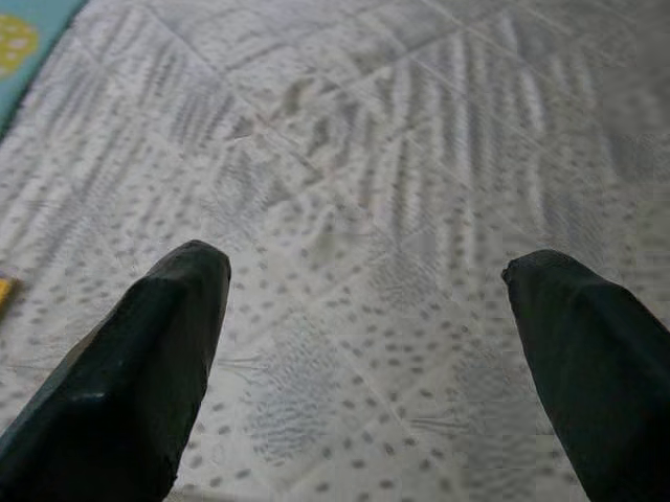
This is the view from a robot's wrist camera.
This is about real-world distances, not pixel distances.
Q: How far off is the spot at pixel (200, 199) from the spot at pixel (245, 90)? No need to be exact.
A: 157 millimeters
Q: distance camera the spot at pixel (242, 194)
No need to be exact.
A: 413 millimeters
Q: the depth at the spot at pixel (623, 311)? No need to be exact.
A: 69 millimeters
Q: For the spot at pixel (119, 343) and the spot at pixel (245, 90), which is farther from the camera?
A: The spot at pixel (245, 90)
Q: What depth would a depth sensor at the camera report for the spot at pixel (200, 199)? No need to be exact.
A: 410 millimeters
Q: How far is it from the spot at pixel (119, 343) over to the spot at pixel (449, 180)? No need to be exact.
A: 401 millimeters
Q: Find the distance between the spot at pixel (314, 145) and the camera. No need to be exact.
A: 446 millimeters
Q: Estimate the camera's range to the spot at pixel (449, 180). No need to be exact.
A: 426 millimeters
